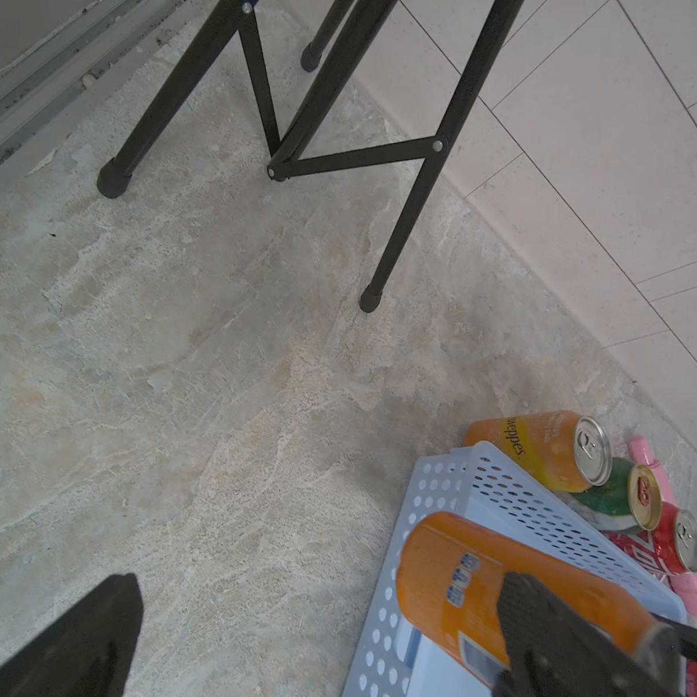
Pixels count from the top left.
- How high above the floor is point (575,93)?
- around 0.134m
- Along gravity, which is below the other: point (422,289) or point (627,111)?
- point (422,289)
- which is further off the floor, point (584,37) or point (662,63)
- point (662,63)
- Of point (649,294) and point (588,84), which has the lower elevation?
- point (649,294)
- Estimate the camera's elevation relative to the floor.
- around 0.295m
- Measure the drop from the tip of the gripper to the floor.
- around 0.204m
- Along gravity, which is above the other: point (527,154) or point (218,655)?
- point (527,154)
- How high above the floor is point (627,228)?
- around 0.101m
